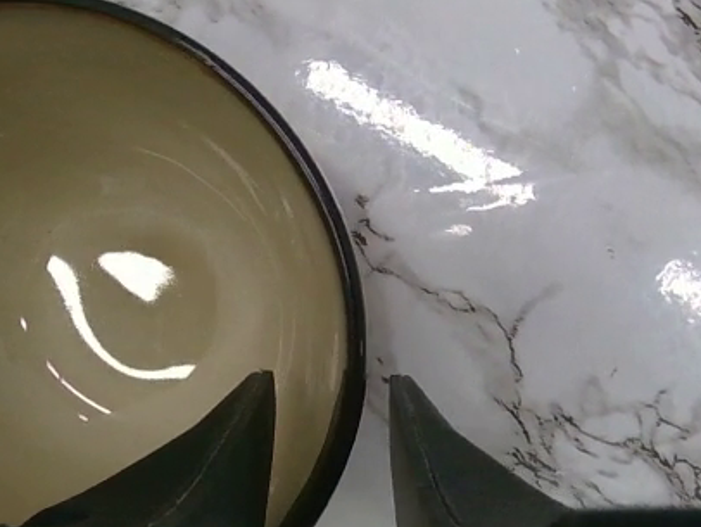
Could you estimate how far the spot at pixel (x=420, y=31) is from the camera?
181 mm
Not the pixel distance, the real one: how far is the spot at pixel (x=479, y=156) from the spot at pixel (x=128, y=170)?
89 mm
What's the distance to the spot at pixel (x=128, y=170) from the camera position?
167 mm
Where along the depth axis is the spot at pixel (x=266, y=496), counting from the camera?
125 mm
Check: the spot at pixel (x=25, y=189) nearer than 300 mm to camera? True or false?
True
Measure the straight-line distance from the spot at pixel (x=206, y=351) to the spot at pixel (x=420, y=31).
100 mm
Depth to the spot at pixel (x=675, y=220), please.
171 mm
